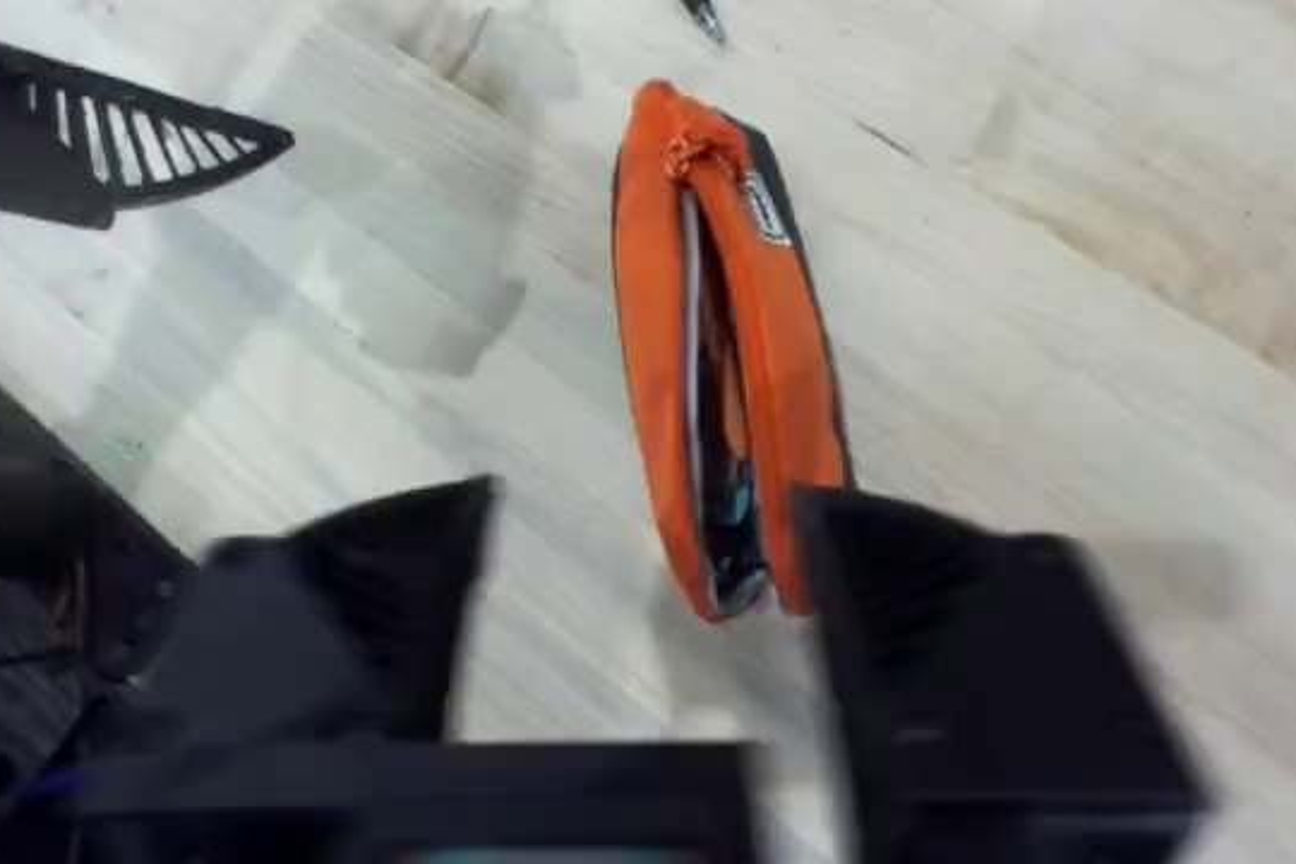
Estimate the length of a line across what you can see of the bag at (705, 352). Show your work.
True span ≈ 8.1 cm
Edges: (627, 368), (822, 329)
Apparent span = √((822 − 627)² + (368 − 329)²) = 199 px
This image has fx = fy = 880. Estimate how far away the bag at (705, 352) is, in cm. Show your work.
Distance from the camera = focal length × true span ÷ apparent span = 880 × 8.1 ÷ 199 = 35.8 cm
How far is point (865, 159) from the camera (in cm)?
41.4
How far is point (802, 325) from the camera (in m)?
0.346
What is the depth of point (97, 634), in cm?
46.1
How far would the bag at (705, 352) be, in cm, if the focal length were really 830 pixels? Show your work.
Distance from the camera = focal length × true span ÷ apparent span = 830 × 8.1 ÷ 199 = 33.8 cm
